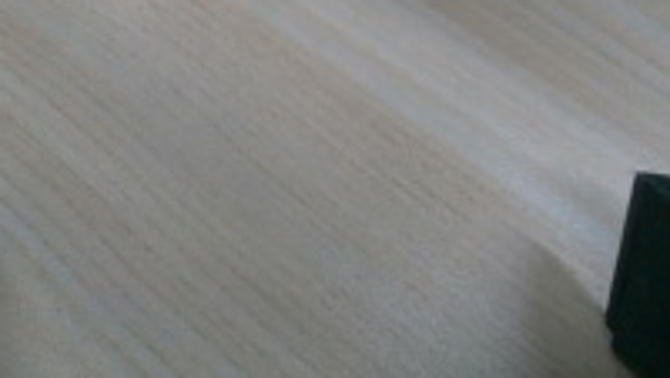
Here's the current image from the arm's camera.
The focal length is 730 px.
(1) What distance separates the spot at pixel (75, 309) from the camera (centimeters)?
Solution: It's roughly 9.5 centimeters from the lens.
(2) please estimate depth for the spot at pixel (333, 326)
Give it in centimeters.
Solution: Maybe 10.1 centimeters.
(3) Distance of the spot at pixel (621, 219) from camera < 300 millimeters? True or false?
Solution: True.
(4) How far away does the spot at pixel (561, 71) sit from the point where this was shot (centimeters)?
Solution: Roughly 12.4 centimeters from the viewpoint.
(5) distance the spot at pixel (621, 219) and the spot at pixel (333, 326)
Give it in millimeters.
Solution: About 46 millimeters apart.
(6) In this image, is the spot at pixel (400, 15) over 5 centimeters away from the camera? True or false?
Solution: True.
